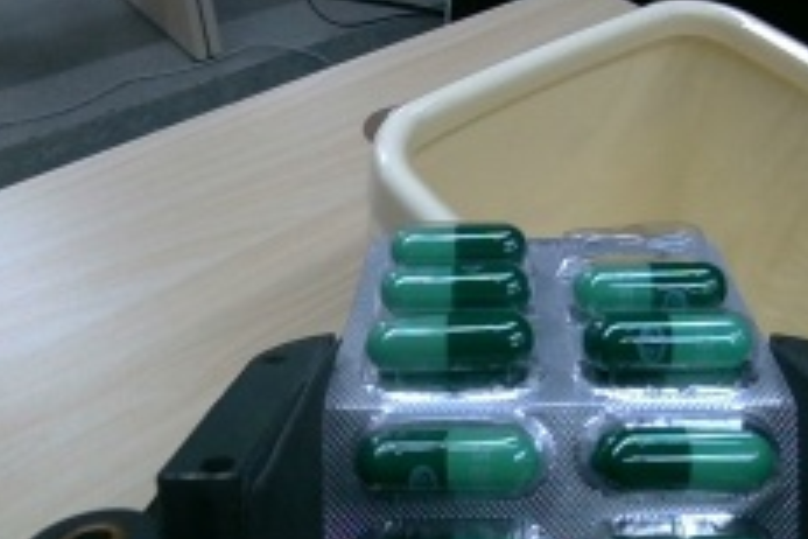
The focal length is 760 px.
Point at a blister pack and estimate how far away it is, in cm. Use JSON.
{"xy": [561, 414], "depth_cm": 8.4}
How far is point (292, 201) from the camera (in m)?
0.414
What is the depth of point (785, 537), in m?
0.086
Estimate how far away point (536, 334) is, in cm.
9.6
